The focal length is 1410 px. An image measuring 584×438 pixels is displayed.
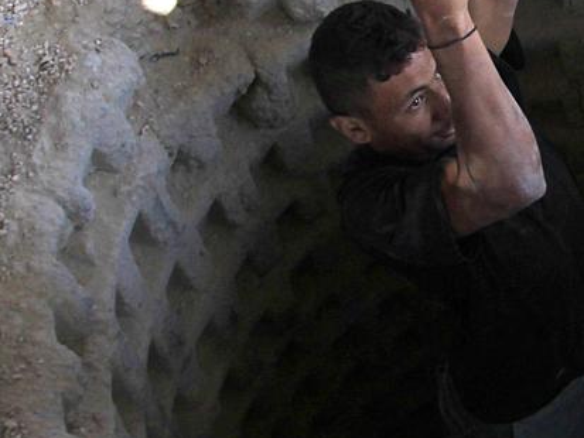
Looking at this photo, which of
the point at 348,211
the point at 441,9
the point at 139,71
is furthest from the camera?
the point at 139,71

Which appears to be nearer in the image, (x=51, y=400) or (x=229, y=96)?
(x=51, y=400)

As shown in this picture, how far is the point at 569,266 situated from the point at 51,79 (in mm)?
1307

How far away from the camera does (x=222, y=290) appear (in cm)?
398

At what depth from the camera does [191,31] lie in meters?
3.73

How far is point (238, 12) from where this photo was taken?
3.74 metres

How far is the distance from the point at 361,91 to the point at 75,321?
0.84 metres

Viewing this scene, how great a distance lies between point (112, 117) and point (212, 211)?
55 centimetres

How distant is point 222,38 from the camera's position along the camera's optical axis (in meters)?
3.74

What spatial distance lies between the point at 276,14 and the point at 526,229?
1.16 meters

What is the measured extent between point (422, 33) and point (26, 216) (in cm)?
98

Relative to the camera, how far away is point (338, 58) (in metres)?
2.80

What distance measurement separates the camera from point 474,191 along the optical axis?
2.62 meters

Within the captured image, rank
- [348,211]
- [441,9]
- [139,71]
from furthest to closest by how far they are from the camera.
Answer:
1. [139,71]
2. [348,211]
3. [441,9]

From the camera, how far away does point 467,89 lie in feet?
8.07

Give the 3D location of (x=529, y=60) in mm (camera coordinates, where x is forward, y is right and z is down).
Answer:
(4173, 709, -476)

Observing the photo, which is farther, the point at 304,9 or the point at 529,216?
the point at 304,9

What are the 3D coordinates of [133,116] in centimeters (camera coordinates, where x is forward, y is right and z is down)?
(361, -40, -26)

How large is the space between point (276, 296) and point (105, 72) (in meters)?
1.02

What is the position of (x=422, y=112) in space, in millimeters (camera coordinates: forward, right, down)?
(2838, 263, -216)

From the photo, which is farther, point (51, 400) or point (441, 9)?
point (51, 400)

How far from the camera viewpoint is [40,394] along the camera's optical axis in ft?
9.41

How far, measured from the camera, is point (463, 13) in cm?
237
